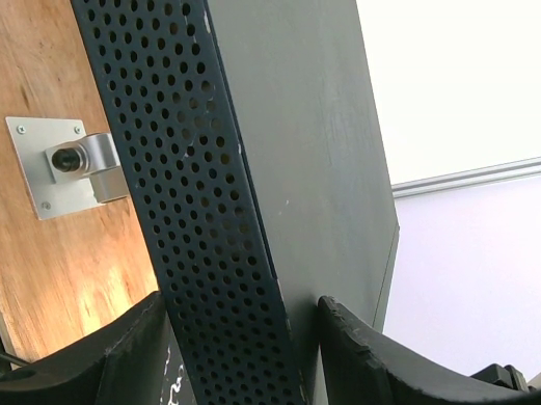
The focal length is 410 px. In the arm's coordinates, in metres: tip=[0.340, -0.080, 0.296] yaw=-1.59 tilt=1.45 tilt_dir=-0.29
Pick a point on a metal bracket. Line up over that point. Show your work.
Metal bracket: at (73, 164)
Where the gripper would land: (245, 305)
Error right in the image ~ 0.090 m, after correcting for the viewing angle (in raw pixels, the point is left of the landing spot)
Error up in the image ~ 0.190 m
Image right, in the arm's axes = (cos(yaw), sin(yaw)) = (cos(-1.59), sin(-1.59)) = (-0.019, -1.000)
Image up, in the arm's axes = (-sin(yaw), cos(yaw)) = (1.000, -0.019)
Move = error right * image right + error up * image up = 0.090 * (-0.019, -1.000) + 0.190 * (1.000, -0.019) = (0.188, -0.094) m
Goal = tip + move = (0.340, -0.080) + (0.188, -0.094) = (0.528, -0.174) m
Length of the move = sqrt(0.188**2 + (-0.094)**2) = 0.210 m
Lined up to begin with (within 0.02 m)? 0.210 >= 0.02, so no
